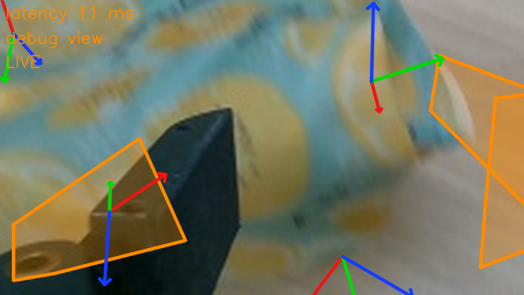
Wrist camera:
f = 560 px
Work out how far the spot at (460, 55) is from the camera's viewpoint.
Around 295 mm
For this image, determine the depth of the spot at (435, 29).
Around 308 mm
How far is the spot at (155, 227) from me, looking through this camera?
Around 70 mm
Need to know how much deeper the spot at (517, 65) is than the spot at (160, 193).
Around 212 mm
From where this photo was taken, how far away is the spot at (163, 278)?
Around 72 mm
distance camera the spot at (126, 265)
Around 71 mm
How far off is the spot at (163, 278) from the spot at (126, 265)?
Around 4 mm
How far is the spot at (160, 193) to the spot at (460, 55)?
Around 259 mm
